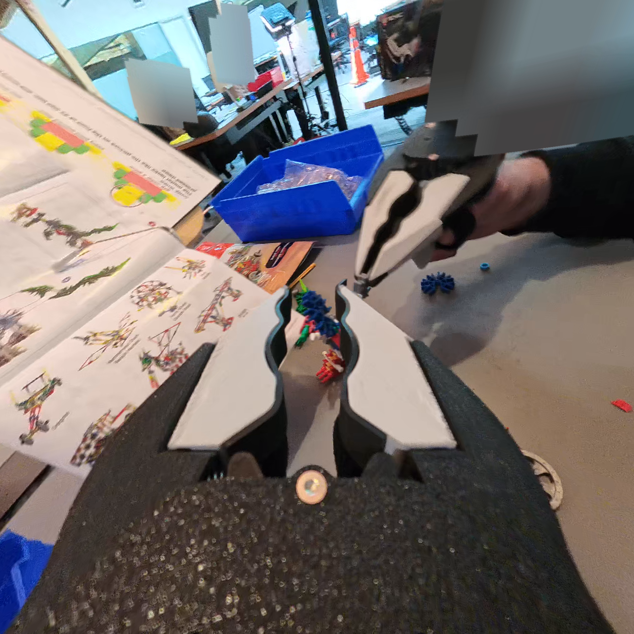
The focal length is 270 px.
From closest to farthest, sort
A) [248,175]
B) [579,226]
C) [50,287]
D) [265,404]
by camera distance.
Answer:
[265,404], [50,287], [579,226], [248,175]

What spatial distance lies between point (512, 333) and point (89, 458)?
1.187 ft

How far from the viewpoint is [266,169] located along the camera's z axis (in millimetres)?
646

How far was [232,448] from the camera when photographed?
2.46 inches

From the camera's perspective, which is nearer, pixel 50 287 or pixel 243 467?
pixel 243 467

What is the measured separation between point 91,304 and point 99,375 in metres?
0.060

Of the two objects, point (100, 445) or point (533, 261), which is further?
point (533, 261)

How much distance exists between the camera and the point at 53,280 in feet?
0.722

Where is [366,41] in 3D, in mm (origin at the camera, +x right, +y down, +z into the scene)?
(833, -4614, 4459)

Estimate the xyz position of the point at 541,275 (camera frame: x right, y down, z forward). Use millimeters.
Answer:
(248, -46, 293)

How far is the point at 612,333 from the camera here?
0.234 m

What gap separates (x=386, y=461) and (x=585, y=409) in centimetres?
24.6

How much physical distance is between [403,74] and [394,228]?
5.761 feet

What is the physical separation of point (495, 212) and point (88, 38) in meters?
7.433

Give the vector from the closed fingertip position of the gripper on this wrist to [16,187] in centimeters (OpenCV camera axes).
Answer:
(-26.8, -10.0, 8.6)

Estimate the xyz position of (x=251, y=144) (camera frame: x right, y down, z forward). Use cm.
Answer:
(-59.0, -154.1, 238.1)

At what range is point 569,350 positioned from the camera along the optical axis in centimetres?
23.7

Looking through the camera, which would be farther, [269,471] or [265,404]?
[269,471]

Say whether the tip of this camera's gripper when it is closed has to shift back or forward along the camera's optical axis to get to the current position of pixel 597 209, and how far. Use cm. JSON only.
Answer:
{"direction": "forward", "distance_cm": 10.1}

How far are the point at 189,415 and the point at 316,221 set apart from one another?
446 mm

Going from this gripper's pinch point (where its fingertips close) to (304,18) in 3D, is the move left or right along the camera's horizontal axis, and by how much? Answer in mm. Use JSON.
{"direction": "left", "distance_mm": 113}

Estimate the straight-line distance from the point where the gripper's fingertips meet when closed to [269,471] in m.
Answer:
0.187

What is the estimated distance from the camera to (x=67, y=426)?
6.74 inches

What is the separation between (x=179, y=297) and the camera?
22.3 cm

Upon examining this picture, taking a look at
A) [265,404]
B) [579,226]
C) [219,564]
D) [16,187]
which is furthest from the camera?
[579,226]

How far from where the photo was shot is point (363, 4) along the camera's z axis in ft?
13.586

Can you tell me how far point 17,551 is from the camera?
0.617ft
